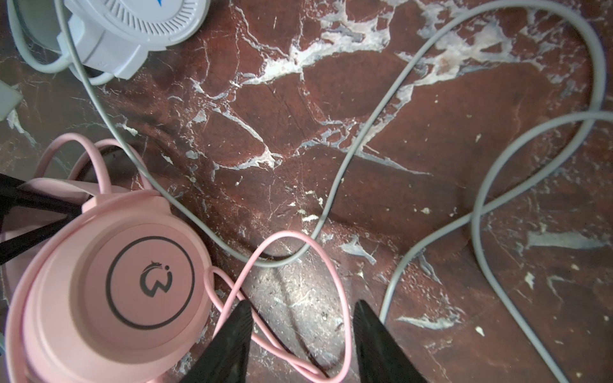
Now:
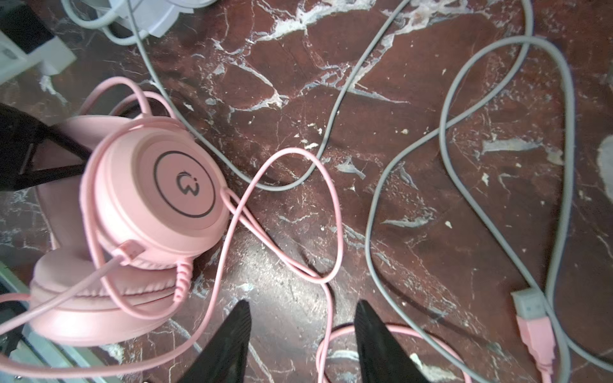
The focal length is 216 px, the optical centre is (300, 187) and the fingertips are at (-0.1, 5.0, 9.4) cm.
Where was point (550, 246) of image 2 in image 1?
out of view
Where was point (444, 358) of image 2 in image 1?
out of view
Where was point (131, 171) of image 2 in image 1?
[70, 298]
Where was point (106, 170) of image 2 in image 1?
[35, 305]
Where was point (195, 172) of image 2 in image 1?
[168, 258]
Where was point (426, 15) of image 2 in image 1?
[456, 62]
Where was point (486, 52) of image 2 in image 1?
[543, 130]
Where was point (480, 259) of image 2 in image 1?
[520, 377]
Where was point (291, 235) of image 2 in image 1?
[288, 321]
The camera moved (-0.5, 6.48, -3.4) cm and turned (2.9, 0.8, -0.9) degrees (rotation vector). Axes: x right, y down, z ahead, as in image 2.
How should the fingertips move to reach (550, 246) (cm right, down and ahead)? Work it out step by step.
Same point in image 1: out of view, so can't triangulate
Depth by eye ≈ 14.8 cm
Right of the camera ≈ 17.2 cm
Down from the camera ≈ 3.8 cm
From the fingertips = (right, down, depth) - fingertips = (17.2, 3.8, 14.8) - (-0.1, 5.0, 9.4) = (17.3, -1.2, 5.4) cm
Between the fingers? no
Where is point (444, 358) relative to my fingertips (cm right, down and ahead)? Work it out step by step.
Same point in image 1: out of view, so can't triangulate
Depth by eye ≈ 16.2 cm
Right of the camera ≈ 10.8 cm
Down from the camera ≈ 12.0 cm
From the fingertips = (right, down, depth) - fingertips = (10.8, 12.0, 16.2) - (-0.1, 5.0, 9.4) = (10.9, 7.0, 6.8) cm
Between the fingers? no
